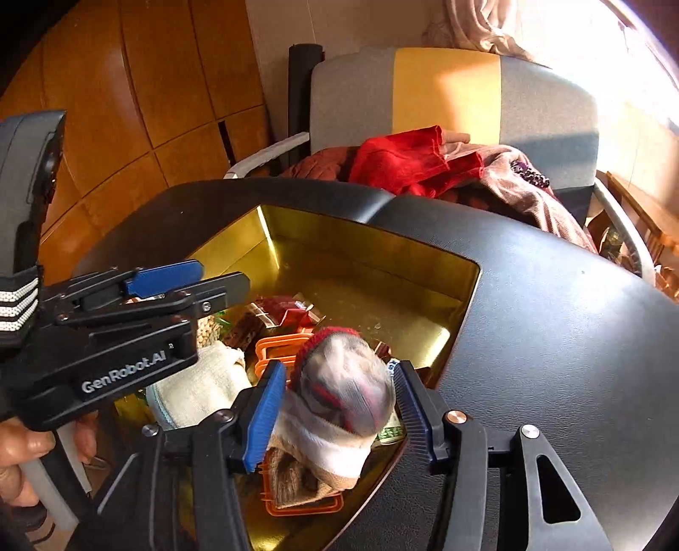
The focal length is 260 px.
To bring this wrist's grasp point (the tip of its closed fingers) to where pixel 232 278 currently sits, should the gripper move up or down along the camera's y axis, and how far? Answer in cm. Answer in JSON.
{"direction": "up", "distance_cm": 4.7}

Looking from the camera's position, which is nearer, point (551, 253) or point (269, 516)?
point (269, 516)

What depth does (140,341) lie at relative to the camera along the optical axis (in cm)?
6.5

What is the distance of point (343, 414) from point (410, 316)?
15.1cm

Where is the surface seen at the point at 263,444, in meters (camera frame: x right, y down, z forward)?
(-0.026, 0.050, 0.077)

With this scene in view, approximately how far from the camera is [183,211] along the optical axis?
53.7 centimetres

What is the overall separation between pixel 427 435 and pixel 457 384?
0.137 meters

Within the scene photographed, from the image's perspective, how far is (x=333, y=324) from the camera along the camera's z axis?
0.238 m

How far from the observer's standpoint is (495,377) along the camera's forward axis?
0.184 m

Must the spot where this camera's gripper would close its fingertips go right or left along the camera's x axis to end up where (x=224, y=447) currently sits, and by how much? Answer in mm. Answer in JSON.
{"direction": "left", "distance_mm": 35}

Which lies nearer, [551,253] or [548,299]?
[548,299]

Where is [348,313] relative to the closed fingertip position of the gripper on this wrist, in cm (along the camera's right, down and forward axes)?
(0.8, -2.1, 11.6)

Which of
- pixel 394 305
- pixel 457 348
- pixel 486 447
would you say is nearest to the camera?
pixel 486 447

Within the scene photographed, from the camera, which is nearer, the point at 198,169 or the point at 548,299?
the point at 548,299

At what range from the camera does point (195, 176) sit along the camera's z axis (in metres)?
1.047

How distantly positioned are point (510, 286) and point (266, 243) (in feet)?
1.025

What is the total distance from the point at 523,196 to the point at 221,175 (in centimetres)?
134.0

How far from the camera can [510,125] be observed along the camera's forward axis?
0.560 m

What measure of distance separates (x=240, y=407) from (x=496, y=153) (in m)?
0.668

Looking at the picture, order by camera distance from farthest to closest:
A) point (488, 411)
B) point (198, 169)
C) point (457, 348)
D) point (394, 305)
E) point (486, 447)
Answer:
1. point (198, 169)
2. point (394, 305)
3. point (457, 348)
4. point (488, 411)
5. point (486, 447)

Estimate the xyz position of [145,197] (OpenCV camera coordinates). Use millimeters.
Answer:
(-852, -442, 857)

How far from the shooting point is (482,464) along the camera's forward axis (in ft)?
0.170

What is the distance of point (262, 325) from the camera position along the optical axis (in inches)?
8.37

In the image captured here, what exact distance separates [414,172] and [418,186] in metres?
0.039

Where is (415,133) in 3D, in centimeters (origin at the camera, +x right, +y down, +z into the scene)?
(24.2, -51.6, 67.8)

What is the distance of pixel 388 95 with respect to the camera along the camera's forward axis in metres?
0.717

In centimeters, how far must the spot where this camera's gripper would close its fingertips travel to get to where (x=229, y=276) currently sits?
7.8
